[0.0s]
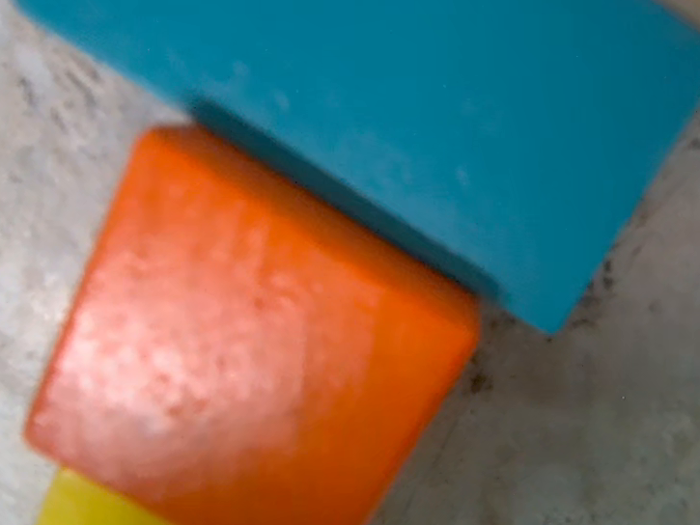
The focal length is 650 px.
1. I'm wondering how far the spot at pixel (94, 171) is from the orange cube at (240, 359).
Approximately 3.9 cm.
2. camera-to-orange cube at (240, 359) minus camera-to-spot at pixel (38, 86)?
I'd say -2.7 cm.
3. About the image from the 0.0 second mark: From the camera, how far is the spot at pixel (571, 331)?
Its depth is about 8.1 cm.
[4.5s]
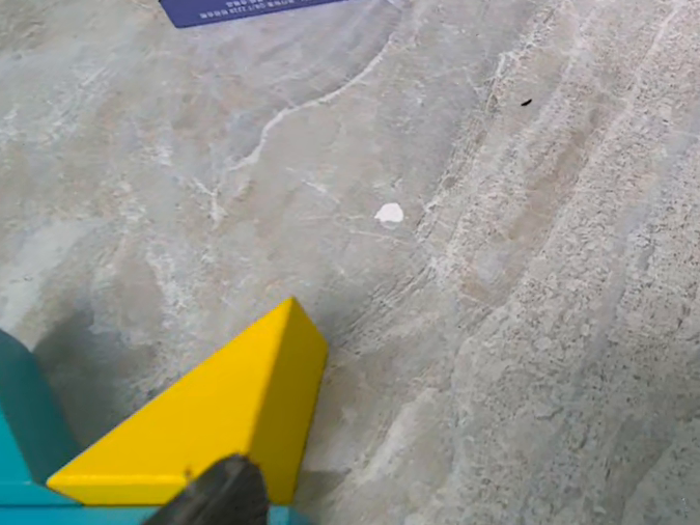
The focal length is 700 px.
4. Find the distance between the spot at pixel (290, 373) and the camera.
Looks like 19.6 cm.
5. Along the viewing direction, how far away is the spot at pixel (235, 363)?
19.2 cm, roughly.
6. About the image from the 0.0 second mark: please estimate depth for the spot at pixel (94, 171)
8.6 cm or so.
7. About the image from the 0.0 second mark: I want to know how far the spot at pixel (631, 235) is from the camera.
Its depth is about 7.8 cm.
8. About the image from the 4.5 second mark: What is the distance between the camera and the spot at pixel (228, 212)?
The camera is 25.1 cm from the spot at pixel (228, 212).
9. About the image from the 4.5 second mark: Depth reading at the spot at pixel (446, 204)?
It's 23.0 cm away.
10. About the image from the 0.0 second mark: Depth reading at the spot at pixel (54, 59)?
Maybe 8.4 cm.
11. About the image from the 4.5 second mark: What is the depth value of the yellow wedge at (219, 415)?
Looks like 18.5 cm.
